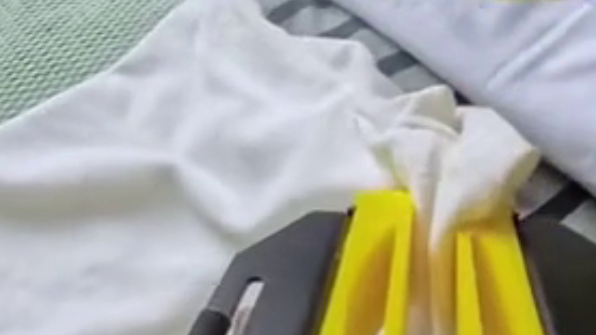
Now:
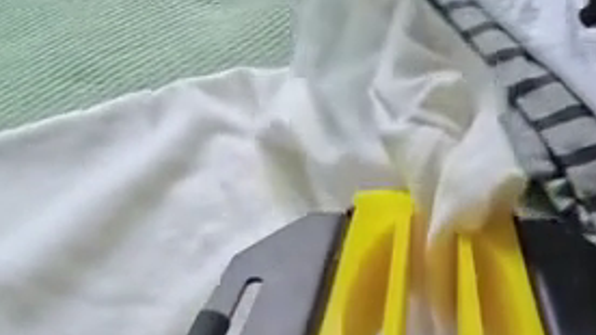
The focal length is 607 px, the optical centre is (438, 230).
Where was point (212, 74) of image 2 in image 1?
out of view
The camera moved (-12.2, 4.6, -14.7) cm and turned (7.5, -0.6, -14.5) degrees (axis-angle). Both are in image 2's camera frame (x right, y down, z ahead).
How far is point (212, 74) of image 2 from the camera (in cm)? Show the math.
Same point in image 1: out of view, so can't triangulate
Depth: about 47.1 cm
